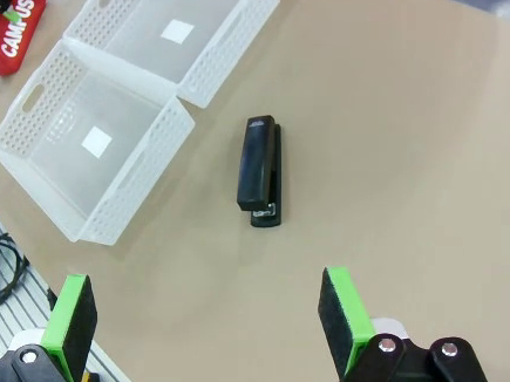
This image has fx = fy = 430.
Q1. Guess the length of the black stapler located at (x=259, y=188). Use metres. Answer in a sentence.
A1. Measured along its longest side, the black stapler located at (x=259, y=188) is about 0.117 metres.

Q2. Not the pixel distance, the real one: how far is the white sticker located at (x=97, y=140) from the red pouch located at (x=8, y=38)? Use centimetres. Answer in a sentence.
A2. Between the white sticker located at (x=97, y=140) and the red pouch located at (x=8, y=38), the distance is 38.9 centimetres.

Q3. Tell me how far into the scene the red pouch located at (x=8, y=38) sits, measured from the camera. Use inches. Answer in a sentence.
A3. The range from the camera to the red pouch located at (x=8, y=38) is 31.9 inches.

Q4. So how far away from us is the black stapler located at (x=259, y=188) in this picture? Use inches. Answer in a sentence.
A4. Measured from the camera, the black stapler located at (x=259, y=188) is 16.2 inches away.

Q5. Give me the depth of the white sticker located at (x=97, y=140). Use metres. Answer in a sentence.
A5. From the viewpoint of this photo, the white sticker located at (x=97, y=140) is 0.620 metres away.

